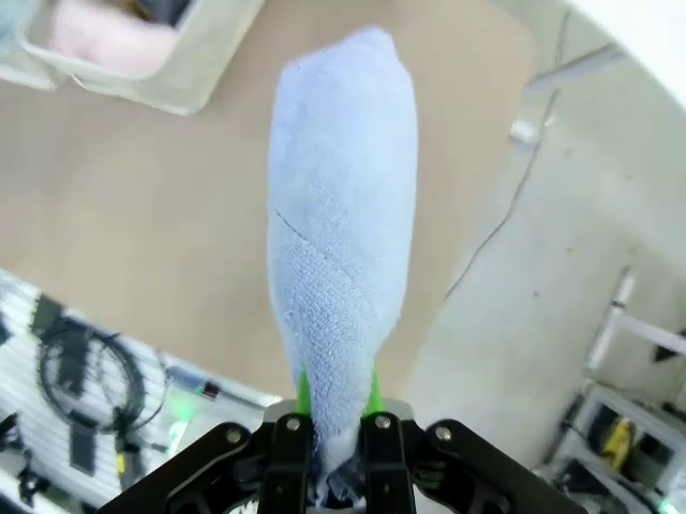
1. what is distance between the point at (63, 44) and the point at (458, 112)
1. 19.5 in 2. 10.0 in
1.
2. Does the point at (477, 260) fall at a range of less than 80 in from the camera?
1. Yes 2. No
1.
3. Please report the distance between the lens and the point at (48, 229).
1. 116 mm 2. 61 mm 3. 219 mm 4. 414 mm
4.
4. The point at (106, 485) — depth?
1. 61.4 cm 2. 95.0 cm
1.
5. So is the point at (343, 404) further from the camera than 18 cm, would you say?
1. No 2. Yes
1.
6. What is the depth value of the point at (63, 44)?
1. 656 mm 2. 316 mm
2.
